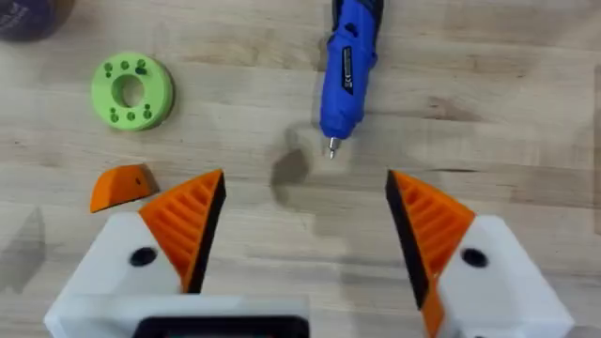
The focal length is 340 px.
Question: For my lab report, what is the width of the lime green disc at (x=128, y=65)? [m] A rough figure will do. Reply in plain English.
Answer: In reality, the lime green disc at (x=128, y=65) is 0.09 meters wide.

